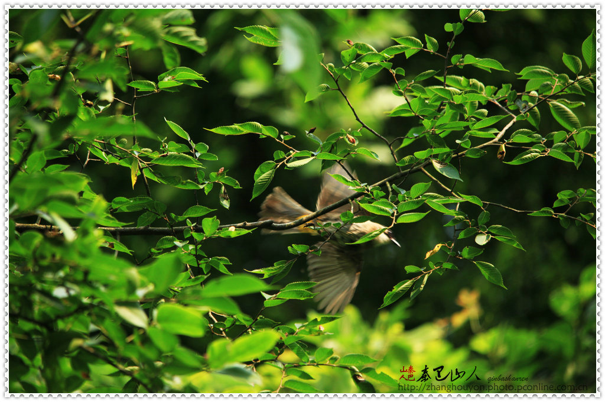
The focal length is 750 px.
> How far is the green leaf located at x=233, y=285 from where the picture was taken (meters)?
0.720 meters
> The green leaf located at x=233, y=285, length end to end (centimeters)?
6.0 centimeters
